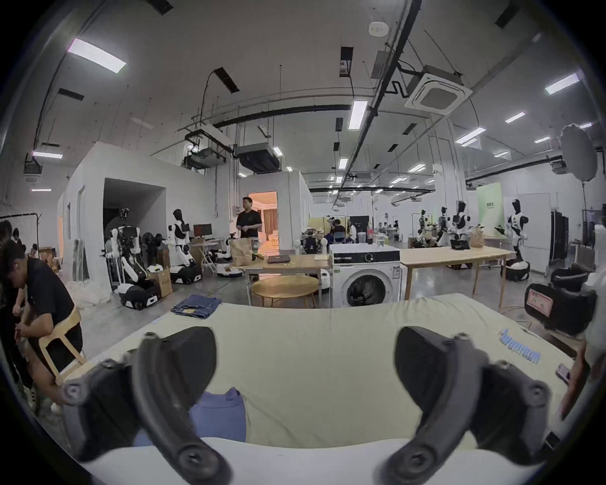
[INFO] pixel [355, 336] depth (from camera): 71.5 cm
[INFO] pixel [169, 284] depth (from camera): 253.1 cm
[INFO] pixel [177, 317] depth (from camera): 82.2 cm
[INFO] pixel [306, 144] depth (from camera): 787.7 cm
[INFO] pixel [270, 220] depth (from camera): 706.5 cm
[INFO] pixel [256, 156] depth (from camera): 496.7 cm
